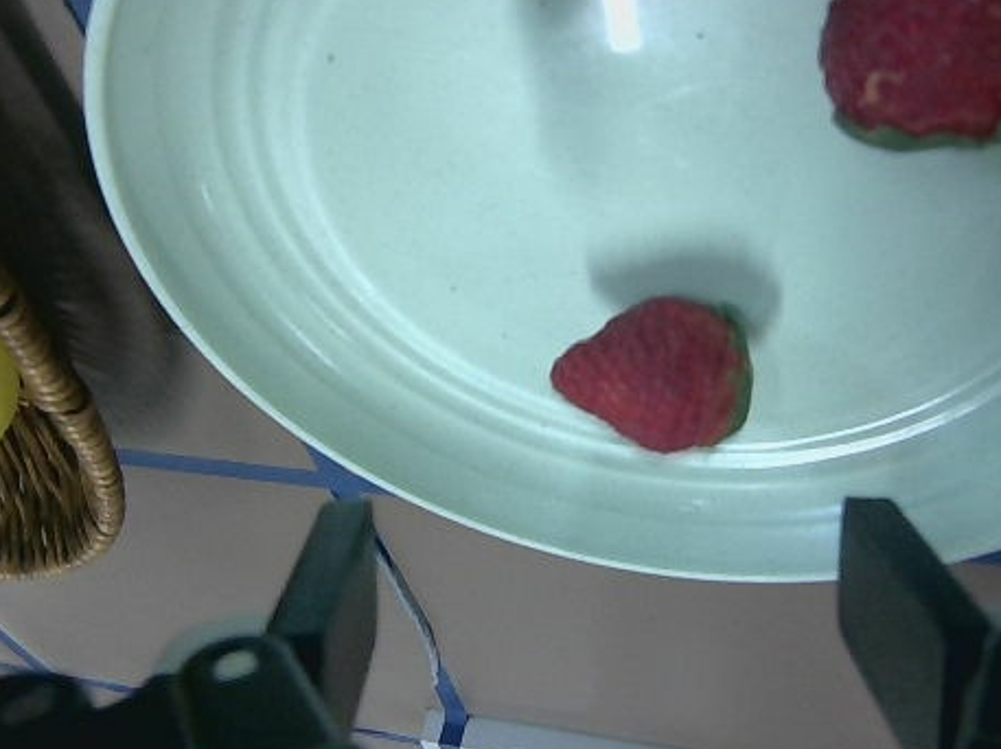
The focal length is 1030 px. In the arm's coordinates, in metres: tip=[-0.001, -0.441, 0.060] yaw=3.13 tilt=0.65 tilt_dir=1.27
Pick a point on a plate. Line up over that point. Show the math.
Plate: pixel (452, 77)
Spot straight below the gripper: (659, 272)
Error right in the image ≈ -0.037 m
Error up in the image ≈ 0.042 m
Image right, in the arm's axes = (cos(yaw), sin(yaw)) = (cos(3.13), sin(3.13)) = (-1.000, 0.012)
Image up, in the arm's axes = (-sin(yaw), cos(yaw)) = (-0.012, -1.000)
Move = error right · image right + error up · image up = -0.037 · (-1.000, 0.012) + 0.042 · (-0.012, -1.000) = (0.036, -0.042) m
Goal = tip + move = (-0.001, -0.441) + (0.036, -0.042) = (0.035, -0.483) m
Length of the move = √(0.036² + (-0.042)²) = 0.055 m
Already lined up (within 0.02 m)? 0.055 ≥ 0.02, so no
